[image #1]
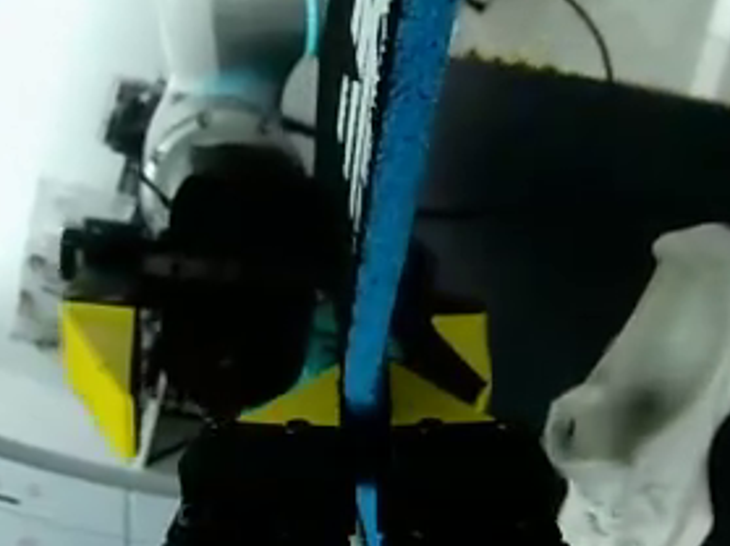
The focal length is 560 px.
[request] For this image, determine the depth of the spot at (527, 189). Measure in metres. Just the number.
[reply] 0.57
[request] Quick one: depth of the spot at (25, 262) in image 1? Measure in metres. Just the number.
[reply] 2.96
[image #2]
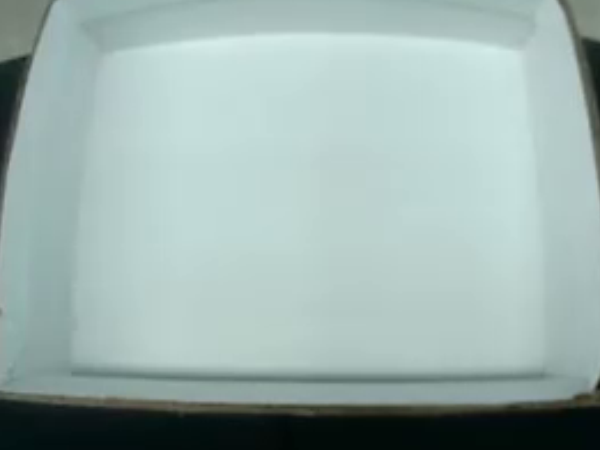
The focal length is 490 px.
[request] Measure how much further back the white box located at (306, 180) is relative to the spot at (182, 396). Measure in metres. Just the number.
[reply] 0.10
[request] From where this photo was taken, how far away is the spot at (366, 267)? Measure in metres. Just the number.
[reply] 0.35
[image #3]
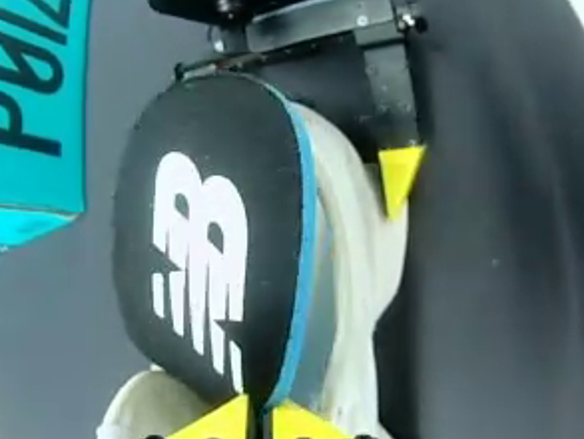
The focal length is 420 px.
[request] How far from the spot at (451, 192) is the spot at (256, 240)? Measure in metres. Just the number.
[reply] 0.14
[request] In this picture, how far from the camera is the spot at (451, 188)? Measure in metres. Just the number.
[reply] 0.22
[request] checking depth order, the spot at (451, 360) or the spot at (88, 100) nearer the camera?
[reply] spot at (451, 360)
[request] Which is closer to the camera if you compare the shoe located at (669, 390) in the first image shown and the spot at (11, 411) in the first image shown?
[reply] shoe located at (669, 390) in the first image shown
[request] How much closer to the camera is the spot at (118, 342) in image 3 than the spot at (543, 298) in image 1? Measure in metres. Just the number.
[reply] 0.20
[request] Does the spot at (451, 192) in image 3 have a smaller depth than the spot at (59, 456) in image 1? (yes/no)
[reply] yes
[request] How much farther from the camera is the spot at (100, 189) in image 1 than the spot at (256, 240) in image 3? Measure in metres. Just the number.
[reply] 2.70
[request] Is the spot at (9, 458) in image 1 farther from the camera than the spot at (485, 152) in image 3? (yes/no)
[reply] yes
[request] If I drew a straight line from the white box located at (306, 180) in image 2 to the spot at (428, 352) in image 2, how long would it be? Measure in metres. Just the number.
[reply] 0.16
